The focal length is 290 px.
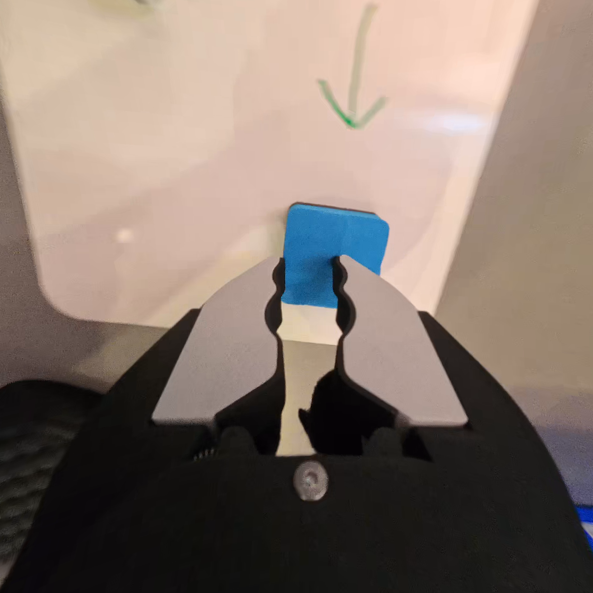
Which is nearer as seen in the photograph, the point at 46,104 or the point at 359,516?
the point at 359,516

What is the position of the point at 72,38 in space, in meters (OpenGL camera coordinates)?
(-0.095, 0.111, -0.122)

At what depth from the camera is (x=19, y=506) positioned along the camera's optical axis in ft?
0.716

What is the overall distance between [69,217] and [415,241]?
0.609ft

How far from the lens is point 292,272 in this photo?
0.143 metres

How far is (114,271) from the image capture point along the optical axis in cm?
16.7

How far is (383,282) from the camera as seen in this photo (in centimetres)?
10.7

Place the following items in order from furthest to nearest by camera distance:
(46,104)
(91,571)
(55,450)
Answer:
(55,450)
(46,104)
(91,571)

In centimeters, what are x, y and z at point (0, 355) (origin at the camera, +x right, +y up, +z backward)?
(-17.7, -3.4, -18.8)

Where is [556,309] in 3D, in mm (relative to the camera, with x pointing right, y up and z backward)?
(170, -7, -180)

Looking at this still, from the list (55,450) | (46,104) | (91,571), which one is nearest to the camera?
(91,571)

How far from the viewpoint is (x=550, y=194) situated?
0.492ft

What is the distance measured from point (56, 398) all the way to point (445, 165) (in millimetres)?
265

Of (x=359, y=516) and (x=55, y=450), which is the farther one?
(x=55, y=450)

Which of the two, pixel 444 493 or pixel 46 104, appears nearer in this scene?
pixel 444 493

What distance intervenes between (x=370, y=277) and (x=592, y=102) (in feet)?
0.502

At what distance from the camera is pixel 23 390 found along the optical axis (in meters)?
0.191

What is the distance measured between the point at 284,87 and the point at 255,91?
0.53 inches

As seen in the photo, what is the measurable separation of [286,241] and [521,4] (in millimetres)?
151

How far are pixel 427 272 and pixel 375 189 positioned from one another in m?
0.060

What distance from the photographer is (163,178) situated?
14.6 cm

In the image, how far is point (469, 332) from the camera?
0.611 ft

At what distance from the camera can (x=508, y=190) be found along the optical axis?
5.88 inches
